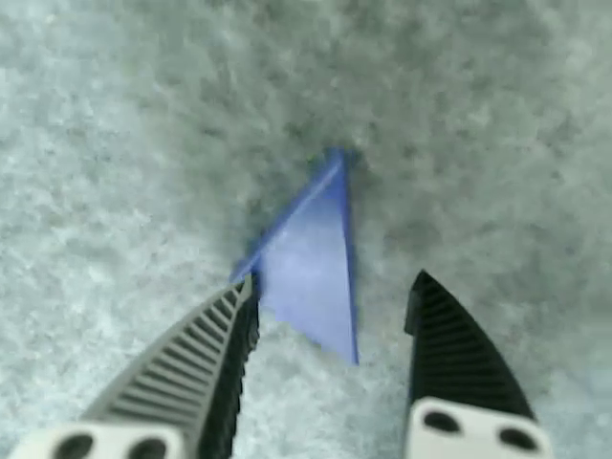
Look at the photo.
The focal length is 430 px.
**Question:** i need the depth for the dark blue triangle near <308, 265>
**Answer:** around 12.1 cm

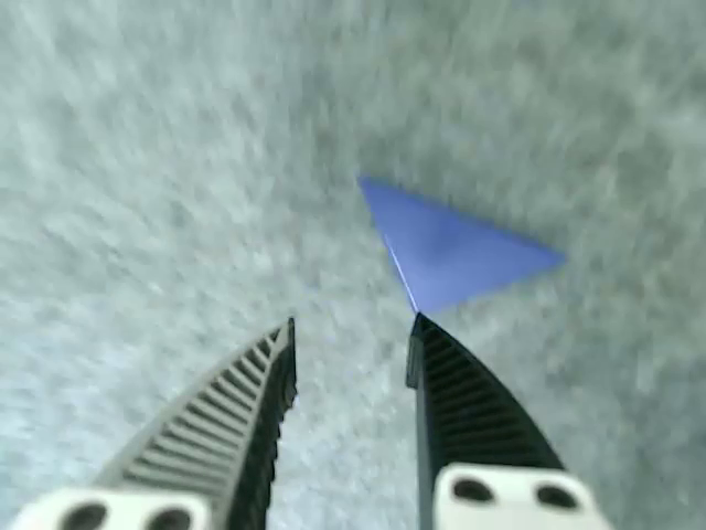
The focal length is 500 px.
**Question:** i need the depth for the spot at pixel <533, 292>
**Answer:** around 15.6 cm

